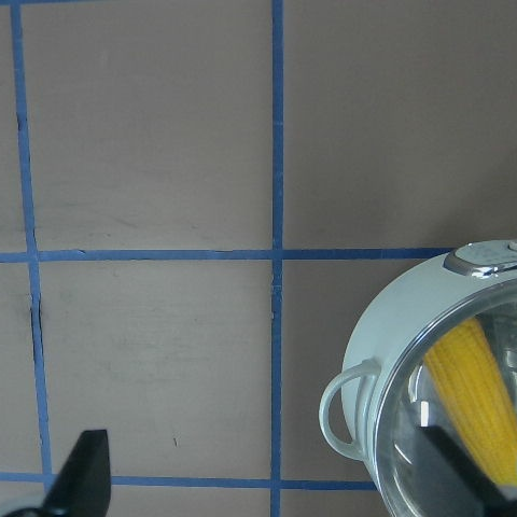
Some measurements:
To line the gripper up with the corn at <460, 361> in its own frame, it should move 172 millimeters right and 43 millimeters down.
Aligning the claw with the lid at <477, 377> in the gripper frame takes 186 millimeters right and 55 millimeters down.
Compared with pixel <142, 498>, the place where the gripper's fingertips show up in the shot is higher.
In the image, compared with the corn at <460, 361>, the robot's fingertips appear lower.
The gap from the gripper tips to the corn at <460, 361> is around 279 millimeters.
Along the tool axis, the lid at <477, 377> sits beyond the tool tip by 215 millimeters.
